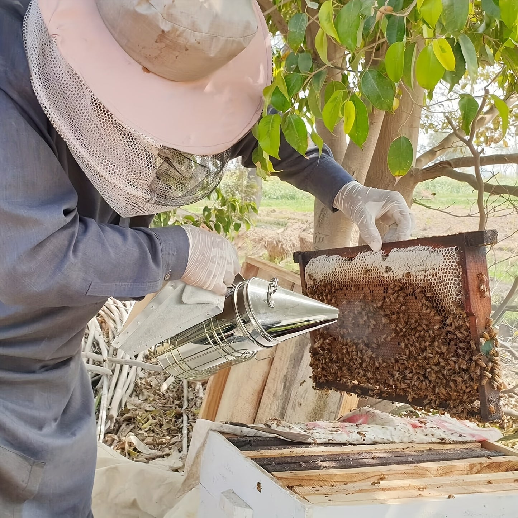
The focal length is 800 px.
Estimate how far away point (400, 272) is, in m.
1.40
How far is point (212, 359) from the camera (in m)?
1.37
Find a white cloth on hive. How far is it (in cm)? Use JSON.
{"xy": [389, 430], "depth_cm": 147.6}
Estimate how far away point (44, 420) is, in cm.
130.2
